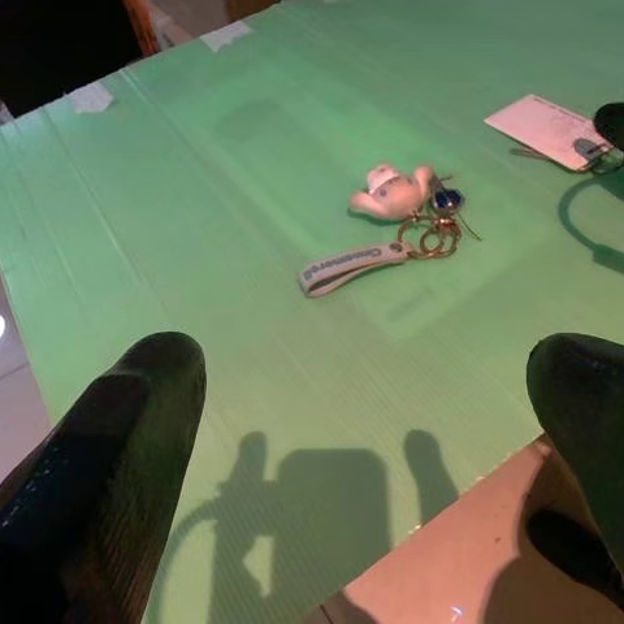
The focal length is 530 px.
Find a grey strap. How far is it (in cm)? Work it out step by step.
Position in the image: (323, 276)
Endpoints: (300, 285), (405, 243)
Size in the image = √((405 - 300)² + (285 - 243)²) = 113 px
True size ≈ 6.8 cm
Distance from the camera = focal length × true size / size in the image = 530 × 6.8 / 113 = 31.9 cm
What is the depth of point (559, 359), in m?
0.092
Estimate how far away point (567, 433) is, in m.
0.089
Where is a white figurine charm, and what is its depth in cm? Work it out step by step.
Position in the image: (395, 195)
Endpoints: (390, 220), (393, 168)
Size in the image = √((393 - 390)² + (220 - 168)²) = 52 px
True size ≈ 3.3 cm
Distance from the camera = focal length × true size / size in the image = 530 × 3.3 / 52 = 33.6 cm
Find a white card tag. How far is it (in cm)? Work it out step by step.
Position in the image: (563, 135)
Endpoints: (508, 106), (600, 156)
Size in the image = √((600 - 508)² + (156 - 106)²) = 105 px
True size ≈ 7.8 cm
Distance from the camera = focal length × true size / size in the image = 530 × 7.8 / 105 = 39.4 cm
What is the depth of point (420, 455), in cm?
24.8
